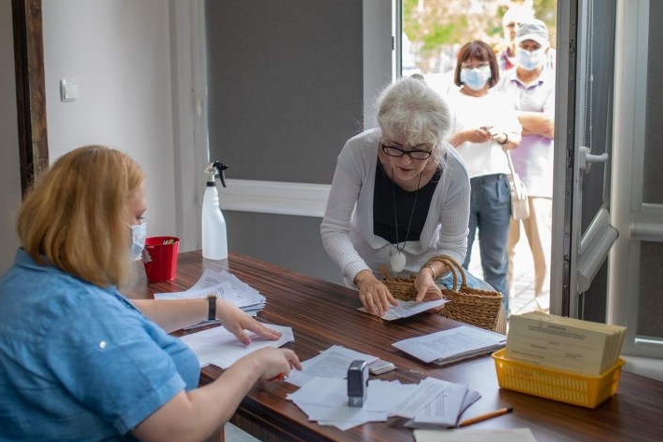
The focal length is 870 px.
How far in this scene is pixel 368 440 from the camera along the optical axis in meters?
1.50

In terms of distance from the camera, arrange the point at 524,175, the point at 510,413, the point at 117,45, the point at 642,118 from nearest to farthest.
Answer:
1. the point at 510,413
2. the point at 642,118
3. the point at 117,45
4. the point at 524,175

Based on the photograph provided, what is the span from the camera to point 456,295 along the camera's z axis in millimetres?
2309

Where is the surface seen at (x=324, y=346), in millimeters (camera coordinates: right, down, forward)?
(-17, 285, 1976)

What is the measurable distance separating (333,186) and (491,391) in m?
1.12

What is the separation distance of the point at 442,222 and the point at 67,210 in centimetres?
146

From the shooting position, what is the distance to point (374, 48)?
140 inches

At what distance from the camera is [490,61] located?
4.21 m

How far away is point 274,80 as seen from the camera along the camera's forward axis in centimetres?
381

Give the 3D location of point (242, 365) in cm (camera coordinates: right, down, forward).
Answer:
(-16, 27, 161)

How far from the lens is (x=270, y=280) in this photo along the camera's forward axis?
2.55 metres

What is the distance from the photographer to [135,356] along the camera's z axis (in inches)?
53.9

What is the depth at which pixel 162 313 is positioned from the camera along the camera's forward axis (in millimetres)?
2012

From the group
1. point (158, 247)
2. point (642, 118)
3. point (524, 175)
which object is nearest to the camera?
point (158, 247)

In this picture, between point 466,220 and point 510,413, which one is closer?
point 510,413

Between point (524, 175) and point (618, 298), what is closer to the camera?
point (618, 298)

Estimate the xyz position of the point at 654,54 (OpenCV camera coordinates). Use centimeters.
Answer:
(109, -56, 294)

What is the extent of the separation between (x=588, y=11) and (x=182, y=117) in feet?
6.80

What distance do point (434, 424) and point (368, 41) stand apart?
2287 millimetres

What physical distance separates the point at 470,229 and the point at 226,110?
1.29 meters

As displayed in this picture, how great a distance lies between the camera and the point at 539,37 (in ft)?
14.3

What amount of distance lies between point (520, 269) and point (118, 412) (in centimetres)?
423

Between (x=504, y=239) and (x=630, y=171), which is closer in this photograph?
(x=630, y=171)
